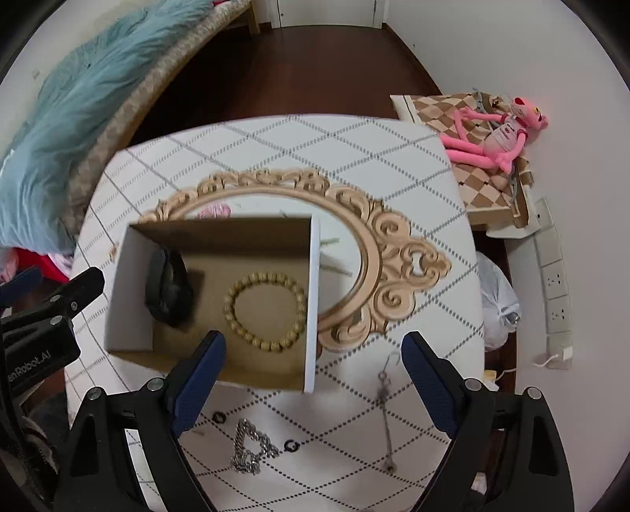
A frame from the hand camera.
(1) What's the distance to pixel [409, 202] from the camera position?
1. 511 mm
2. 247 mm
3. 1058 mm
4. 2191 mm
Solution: 2. 247 mm
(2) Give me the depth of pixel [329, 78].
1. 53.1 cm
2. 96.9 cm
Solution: 2. 96.9 cm
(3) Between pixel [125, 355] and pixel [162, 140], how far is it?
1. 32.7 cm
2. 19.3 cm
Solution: 1. 32.7 cm
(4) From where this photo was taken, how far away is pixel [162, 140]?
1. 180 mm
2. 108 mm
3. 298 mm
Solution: 3. 298 mm
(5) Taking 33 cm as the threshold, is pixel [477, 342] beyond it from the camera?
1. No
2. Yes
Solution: 1. No
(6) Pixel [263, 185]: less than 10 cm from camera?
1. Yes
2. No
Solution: 2. No
